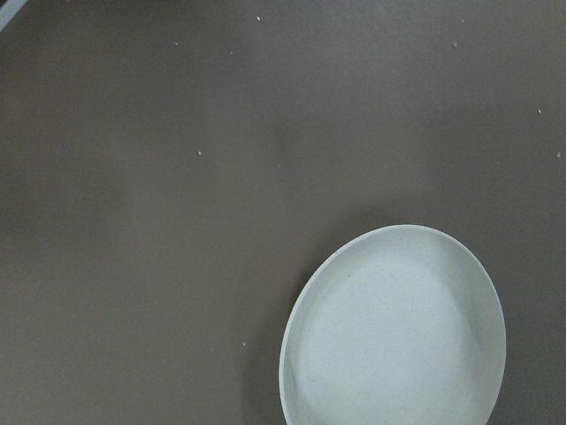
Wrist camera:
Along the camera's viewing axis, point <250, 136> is 0.29 metres out.
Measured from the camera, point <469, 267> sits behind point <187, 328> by 0.06 metres.
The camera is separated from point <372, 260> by 0.32 metres.
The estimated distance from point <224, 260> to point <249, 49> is 0.15 metres.
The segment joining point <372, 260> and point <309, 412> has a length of 0.12 metres.
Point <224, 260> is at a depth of 0.29 metres.
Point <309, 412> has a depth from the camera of 0.30 metres.
